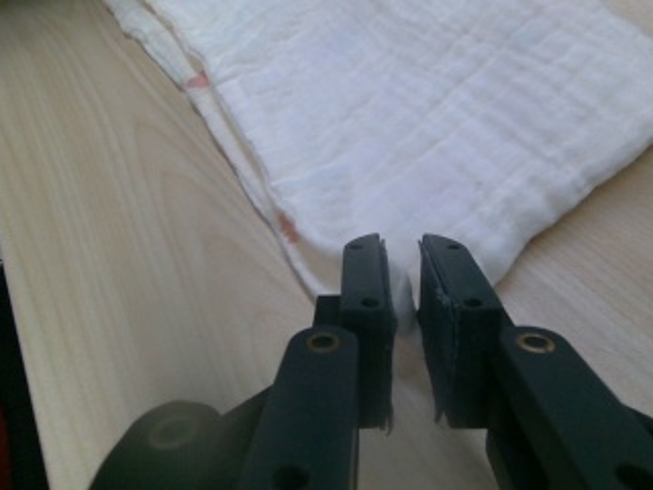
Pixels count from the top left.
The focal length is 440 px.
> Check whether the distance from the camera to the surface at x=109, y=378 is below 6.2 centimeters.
no
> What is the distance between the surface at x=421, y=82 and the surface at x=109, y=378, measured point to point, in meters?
0.143 meters
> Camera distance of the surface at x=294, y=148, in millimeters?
161 millimeters
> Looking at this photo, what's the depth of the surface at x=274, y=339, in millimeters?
132 millimeters
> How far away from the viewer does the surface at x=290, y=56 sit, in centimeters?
19.0 centimeters
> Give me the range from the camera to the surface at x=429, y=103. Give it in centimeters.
15.0 centimeters
